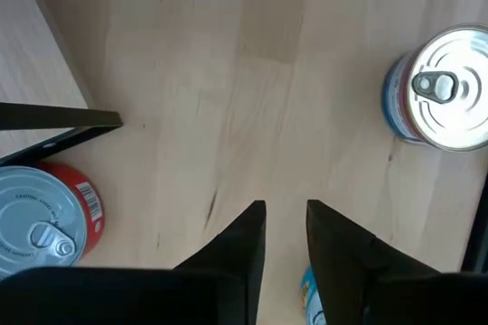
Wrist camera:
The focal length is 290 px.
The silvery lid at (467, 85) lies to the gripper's right.
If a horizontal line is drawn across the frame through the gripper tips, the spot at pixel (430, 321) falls below it.
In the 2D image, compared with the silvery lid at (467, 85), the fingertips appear lower.
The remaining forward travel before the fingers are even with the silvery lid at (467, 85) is 10.3 cm.
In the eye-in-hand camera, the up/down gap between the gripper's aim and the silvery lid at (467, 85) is 4.0 cm up.
